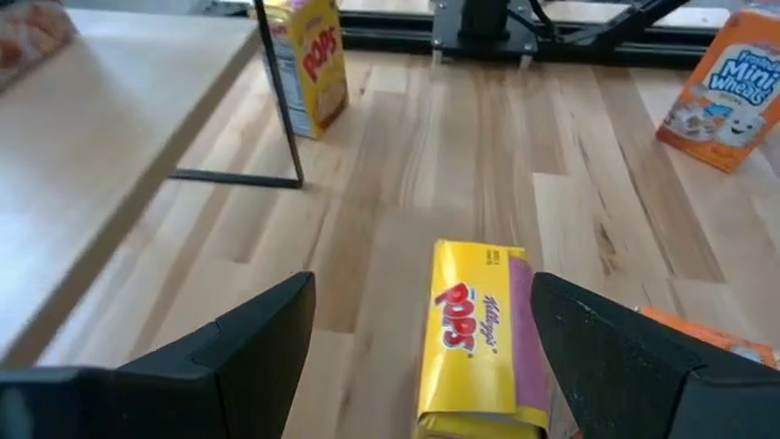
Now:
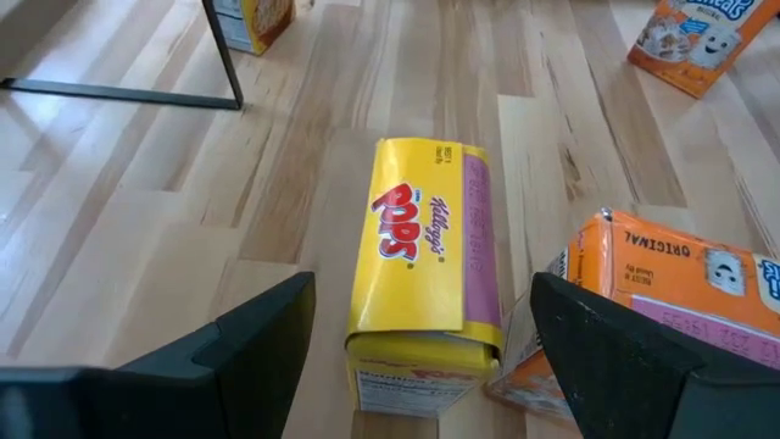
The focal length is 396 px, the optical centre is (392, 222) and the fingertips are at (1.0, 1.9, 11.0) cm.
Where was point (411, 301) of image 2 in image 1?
[472, 386]
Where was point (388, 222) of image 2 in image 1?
[449, 317]
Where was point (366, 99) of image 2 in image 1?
[411, 178]
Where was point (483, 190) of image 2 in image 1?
[526, 287]
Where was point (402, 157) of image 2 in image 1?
[459, 260]
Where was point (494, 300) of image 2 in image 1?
[539, 387]
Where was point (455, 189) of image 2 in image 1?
[503, 288]
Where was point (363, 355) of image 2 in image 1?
[433, 431]
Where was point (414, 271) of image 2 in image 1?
[473, 360]
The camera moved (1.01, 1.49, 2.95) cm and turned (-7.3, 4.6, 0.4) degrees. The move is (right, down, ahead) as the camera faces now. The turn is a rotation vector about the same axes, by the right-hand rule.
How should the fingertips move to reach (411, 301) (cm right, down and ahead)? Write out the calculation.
Same point in image 1: (472, 386)
Lens distortion: small
Corrected for the turn = (472, 386) rotated by (7.3, -4.6, -0.4) degrees = (438, 327)
Shift in x = 438 - 411 = 27 px
Pixels from centre = 438 - 392 = 46 px
Depth = (focal length * move right - pixels from centre * move ahead) / shift = (396 * 1.01 - 46 * 2.95) / 27 = (399.96 - 135.7) / 27 = 264.26 / 27 = 9.8 cm
Right of the camera = (x - centre x) * depth / focal length = (411 - 392) * 9.8 / 396 = 0.5 cm
Down from the camera = (y - centre y) * depth / focal length = (301 - 222) * 9.8 / 396 = 2.0 cm
From the fingertips = (right, down, depth) - fingertips = (0.5, 2.0, 9.8) - (1.0, 1.9, 11.0) = (-0.5, 0.1, -1.2) cm
Between the fingers? yes
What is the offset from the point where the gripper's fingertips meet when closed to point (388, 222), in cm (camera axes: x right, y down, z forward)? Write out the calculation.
Same point in image 1: (449, 317)
Lens distortion: small
Corrected for the turn = (449, 317) rotated by (7.3, -4.6, -0.4) degrees = (416, 264)
Shift in y = 264 - 222 = 42 px
Pixels from centre = 264 - 222 = 42 px
Depth = (focal length * move down - pixels from centre * move ahead) / shift = (396 * 1.49 - 42 * 2.95) / 42 = (590.04 - 123.9) / 42 = 466.14 / 42 = 11.1 cm
Right of the camera = (x - centre x) * depth / focal length = (388 - 392) * 11.1 / 396 = -0.1 cm
Down from the camera = (y - centre y) * depth / focal length = (222 - 222) * 11.1 / 396 = 0.0 cm
From the fingertips = (right, down, depth) - fingertips = (-0.1, 0.0, 11.1) - (1.0, 1.9, 11.0) = (-1.1, -1.9, 0.1) cm
Between the fingers? maybe
